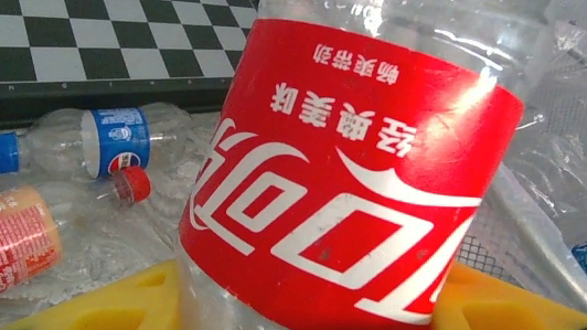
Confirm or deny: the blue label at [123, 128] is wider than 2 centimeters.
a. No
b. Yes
b

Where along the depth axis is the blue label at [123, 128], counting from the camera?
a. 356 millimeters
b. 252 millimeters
a

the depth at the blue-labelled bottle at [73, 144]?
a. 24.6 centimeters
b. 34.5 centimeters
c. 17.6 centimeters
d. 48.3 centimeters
b

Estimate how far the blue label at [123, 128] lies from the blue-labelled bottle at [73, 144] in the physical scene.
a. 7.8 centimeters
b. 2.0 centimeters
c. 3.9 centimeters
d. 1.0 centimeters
c

